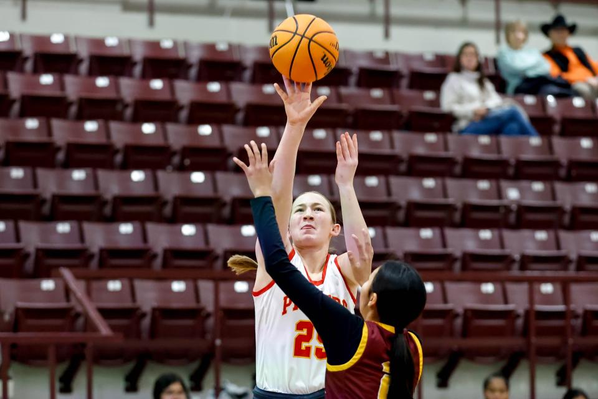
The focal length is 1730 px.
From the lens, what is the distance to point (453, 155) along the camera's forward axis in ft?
52.7

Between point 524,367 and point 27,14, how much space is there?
8901 mm

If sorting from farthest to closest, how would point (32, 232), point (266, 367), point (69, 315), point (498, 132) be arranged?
1. point (498, 132)
2. point (32, 232)
3. point (69, 315)
4. point (266, 367)

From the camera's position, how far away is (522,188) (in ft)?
51.8

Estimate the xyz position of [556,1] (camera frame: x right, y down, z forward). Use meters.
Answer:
(3.28, -2.52, 22.04)

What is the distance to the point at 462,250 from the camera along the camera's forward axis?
13.6m

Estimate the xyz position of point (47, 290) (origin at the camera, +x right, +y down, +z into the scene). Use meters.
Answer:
(-1.71, 0.62, 11.72)

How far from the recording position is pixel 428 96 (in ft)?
59.1

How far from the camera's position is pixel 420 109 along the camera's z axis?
17.1 meters

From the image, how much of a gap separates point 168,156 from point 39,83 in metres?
2.03

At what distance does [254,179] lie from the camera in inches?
190

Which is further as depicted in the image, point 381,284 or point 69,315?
point 69,315

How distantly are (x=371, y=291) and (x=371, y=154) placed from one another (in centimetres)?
1082

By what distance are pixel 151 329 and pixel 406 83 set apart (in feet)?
25.8

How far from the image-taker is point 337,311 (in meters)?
4.53

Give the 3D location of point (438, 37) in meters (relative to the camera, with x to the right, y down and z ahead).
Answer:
(1.71, -1.98, 21.10)

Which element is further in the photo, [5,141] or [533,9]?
[533,9]

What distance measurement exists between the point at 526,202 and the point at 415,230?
148 cm

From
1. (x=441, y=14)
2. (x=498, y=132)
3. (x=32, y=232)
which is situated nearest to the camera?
(x=32, y=232)

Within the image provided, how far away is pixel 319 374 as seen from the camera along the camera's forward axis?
222 inches

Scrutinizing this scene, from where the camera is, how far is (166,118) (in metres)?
16.1

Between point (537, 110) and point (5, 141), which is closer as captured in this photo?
point (5, 141)

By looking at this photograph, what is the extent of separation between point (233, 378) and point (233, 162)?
161 inches
